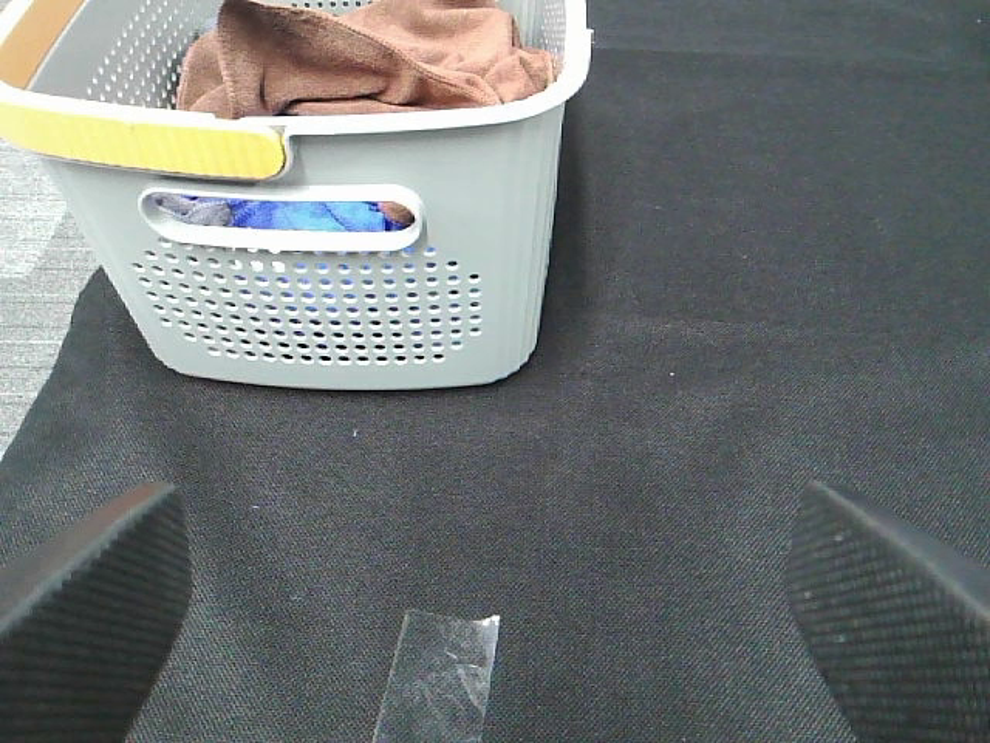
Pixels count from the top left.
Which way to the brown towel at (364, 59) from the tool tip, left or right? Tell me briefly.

For the brown towel at (364, 59), it's left.

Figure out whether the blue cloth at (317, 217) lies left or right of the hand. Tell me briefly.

Easy: left.

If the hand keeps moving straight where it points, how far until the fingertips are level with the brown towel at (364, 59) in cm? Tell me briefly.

40.5 cm or so.

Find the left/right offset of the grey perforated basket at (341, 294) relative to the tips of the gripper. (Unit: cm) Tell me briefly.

It comes to 6.9 cm to the left.

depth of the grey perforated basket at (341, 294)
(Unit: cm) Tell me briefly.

It's roughly 36.9 cm from the lens.

